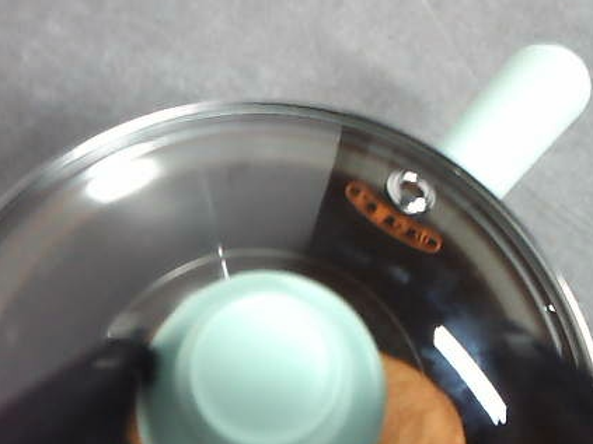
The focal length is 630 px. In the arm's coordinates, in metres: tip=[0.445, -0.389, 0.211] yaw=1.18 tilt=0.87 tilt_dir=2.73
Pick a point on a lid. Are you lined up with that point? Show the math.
Lid: pixel (187, 198)
Where the gripper would land if it went straight down: (325, 343)
Gap right in the picture ≈ -0.038 m
Gap up in the picture ≈ 0.053 m
Picture right, in the arm's axes = (cos(yaw), sin(yaw)) = (cos(1.18), sin(1.18)) = (0.381, 0.925)
Picture up, in the arm's axes = (-sin(yaw), cos(yaw)) = (-0.925, 0.381)
Move = gap right × picture right + gap up × picture up = -0.038 × (0.381, 0.925) + 0.053 × (-0.925, 0.381) = (-0.064, -0.015) m
New position = tip + move = (0.445, -0.389) + (-0.064, -0.015) = (0.381, -0.404) m
Length of the move = √((-0.064)² + (-0.015)²) = 0.066 m
Lined up (within 0.02 m)? 0.066 ≥ 0.02, so no
